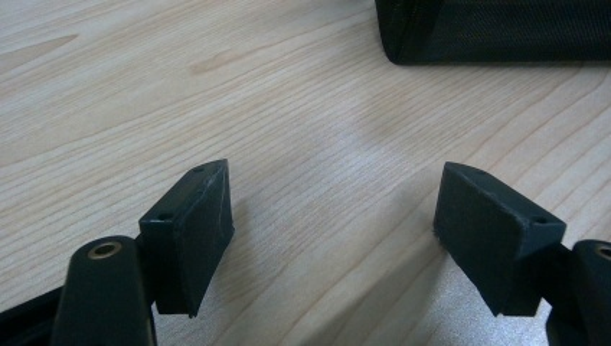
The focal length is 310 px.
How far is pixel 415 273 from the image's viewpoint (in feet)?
0.316

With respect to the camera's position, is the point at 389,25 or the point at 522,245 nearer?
the point at 522,245

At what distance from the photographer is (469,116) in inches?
4.93

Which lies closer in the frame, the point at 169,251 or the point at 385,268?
the point at 169,251

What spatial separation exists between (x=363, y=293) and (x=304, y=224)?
0.092 feet

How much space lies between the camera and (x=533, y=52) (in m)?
0.131

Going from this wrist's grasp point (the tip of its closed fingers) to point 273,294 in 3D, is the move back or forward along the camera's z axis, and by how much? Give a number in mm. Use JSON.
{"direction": "back", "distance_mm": 20}

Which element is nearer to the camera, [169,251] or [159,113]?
[169,251]

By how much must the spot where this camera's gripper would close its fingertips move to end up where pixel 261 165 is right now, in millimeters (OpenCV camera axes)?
(-26, -10, 1)

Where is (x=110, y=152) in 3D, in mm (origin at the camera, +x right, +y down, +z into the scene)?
(-74, -8, 117)

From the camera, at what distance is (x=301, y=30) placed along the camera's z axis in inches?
5.87

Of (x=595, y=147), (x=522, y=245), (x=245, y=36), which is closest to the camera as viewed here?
(x=522, y=245)

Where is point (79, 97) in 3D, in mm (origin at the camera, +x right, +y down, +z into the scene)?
(-94, -32, 130)

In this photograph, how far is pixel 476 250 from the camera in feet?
0.234

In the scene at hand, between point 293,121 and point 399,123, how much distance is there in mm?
42

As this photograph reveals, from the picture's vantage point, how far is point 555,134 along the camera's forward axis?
121 mm

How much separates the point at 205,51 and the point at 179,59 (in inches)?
0.48

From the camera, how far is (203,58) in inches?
5.53

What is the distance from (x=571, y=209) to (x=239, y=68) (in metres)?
0.137

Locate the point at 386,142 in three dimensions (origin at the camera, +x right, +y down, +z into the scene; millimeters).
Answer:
(31, -12, 119)

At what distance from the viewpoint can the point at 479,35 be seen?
123 millimetres

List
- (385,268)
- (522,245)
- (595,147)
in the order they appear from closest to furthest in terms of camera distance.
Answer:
(522,245) < (385,268) < (595,147)

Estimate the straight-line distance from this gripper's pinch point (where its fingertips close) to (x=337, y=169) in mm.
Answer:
9

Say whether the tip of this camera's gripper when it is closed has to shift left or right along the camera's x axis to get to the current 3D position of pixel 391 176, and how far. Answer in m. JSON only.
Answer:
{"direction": "right", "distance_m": 0.021}

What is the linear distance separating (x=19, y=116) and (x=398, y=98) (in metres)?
0.154

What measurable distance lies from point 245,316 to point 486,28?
0.442 feet

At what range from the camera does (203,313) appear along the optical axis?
0.091 meters
